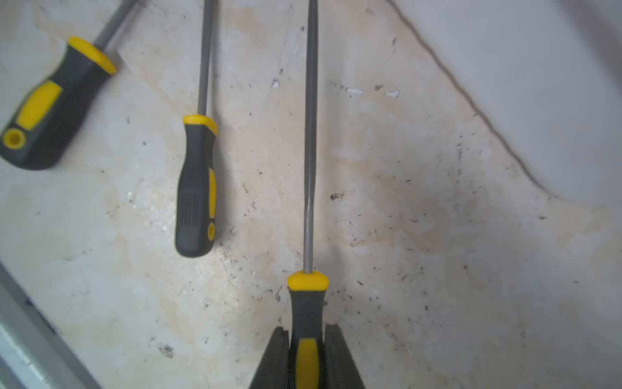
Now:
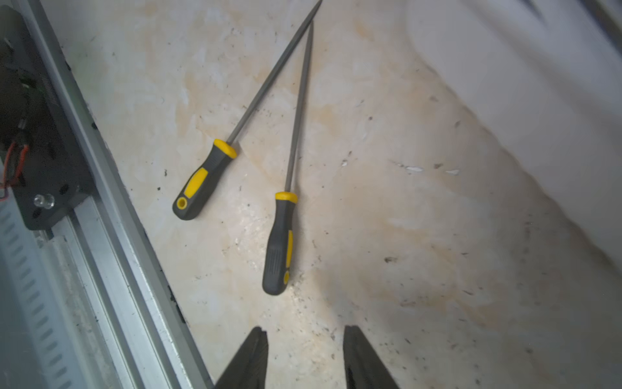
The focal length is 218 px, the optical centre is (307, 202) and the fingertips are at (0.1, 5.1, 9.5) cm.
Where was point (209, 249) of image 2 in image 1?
[84, 214]
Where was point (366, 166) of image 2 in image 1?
[301, 88]
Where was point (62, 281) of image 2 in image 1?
out of view
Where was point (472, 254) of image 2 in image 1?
[414, 181]
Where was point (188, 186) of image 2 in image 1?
[23, 111]
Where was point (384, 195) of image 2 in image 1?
[325, 122]
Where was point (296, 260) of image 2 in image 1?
[223, 212]
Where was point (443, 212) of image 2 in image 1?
[386, 138]
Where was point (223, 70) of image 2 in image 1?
out of view
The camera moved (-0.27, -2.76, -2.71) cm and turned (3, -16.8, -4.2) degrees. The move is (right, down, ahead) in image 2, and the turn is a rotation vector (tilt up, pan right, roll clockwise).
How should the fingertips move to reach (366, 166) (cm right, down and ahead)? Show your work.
In image 1: (301, 88)
Lens distortion: small
Corrected for the turn = (301, 88) rotated by (-3, 16.8, 4.2) degrees = (374, 100)
Parallax in y = 100 - 166 = -66 px
Pixels from centre = 100 - 202 = -102 px
Depth = (focal length * move down - pixels from centre * move ahead) / parallax = (218 * (-2.76) - (-102) * (-2.71)) / (-66) = (-601.68 - 276.42) / (-66) = -878.1 / (-66) = 13.3 cm
Right of the camera ≈ 3.6 cm
Down from the camera ≈ -2.0 cm
Offset = (right, down, depth) - fingertips = (3.6, -2.0, 13.3) - (0.1, 5.1, 9.5) = (3.5, -7.1, 3.8) cm
Between the fingers? no
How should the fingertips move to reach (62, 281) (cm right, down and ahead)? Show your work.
In image 1: out of view, so can't triangulate
Depth ≈ 19.0 cm
Right of the camera ≈ -21.5 cm
Down from the camera ≈ 6.4 cm
Offset = (right, down, depth) - fingertips = (-21.5, 6.4, 19.0) - (0.1, 5.1, 9.5) = (-21.6, 1.3, 9.5) cm
Between the fingers? no
